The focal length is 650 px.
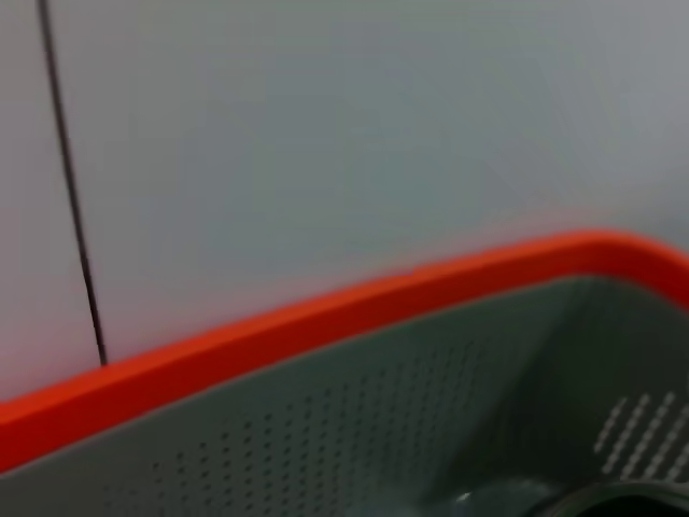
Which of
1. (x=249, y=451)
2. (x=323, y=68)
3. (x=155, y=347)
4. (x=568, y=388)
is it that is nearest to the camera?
(x=323, y=68)

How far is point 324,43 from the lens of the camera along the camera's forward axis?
213 mm

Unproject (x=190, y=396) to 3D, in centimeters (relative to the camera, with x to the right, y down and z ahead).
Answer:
(-5.8, 5.3, 26.0)

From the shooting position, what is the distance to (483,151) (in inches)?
10.95

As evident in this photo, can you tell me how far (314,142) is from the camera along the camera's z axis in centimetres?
23.3

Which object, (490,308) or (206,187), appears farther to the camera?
(490,308)

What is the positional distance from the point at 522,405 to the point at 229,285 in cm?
22.0

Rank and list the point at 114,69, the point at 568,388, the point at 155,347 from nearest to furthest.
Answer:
1. the point at 114,69
2. the point at 155,347
3. the point at 568,388

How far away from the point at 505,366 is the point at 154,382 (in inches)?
7.84

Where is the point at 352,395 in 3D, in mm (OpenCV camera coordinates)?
(7, 64, 314)

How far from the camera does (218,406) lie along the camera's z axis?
27.1cm

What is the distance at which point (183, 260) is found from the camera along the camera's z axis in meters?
0.235

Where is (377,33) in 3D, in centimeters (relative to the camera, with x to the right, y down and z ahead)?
(1.3, -7.6, 22.0)

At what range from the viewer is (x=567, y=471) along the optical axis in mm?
418

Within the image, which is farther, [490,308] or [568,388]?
[568,388]

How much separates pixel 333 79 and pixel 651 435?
0.891 ft

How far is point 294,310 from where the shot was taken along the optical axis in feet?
0.889

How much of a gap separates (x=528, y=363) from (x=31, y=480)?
0.255m

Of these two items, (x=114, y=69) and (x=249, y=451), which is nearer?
(x=114, y=69)

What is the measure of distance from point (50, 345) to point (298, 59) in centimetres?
12.9

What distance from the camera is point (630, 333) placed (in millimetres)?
350

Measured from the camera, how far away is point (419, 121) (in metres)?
0.250

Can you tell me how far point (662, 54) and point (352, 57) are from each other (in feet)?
0.540
